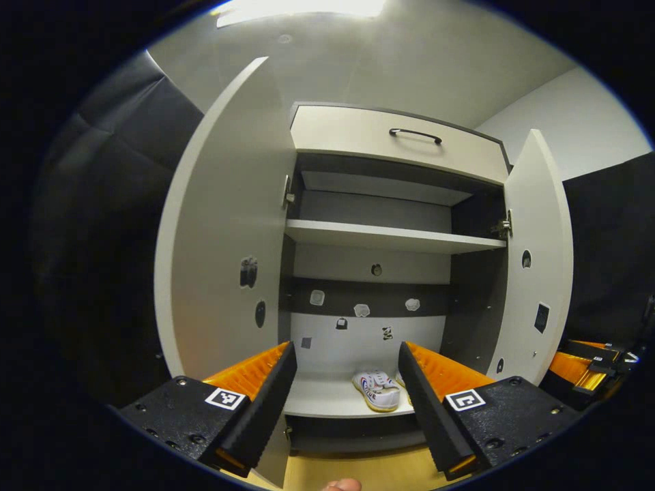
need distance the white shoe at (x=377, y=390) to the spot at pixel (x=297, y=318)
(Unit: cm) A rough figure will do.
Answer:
About 33 centimeters.
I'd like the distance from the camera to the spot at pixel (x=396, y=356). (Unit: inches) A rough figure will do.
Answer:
About 23 inches.
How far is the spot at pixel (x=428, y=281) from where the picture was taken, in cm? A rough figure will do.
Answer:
About 62 centimeters.
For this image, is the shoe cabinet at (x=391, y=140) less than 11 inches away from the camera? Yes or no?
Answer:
No.
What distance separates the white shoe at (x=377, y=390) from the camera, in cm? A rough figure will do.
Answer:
About 39 centimeters.
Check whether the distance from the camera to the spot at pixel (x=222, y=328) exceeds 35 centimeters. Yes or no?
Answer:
No.
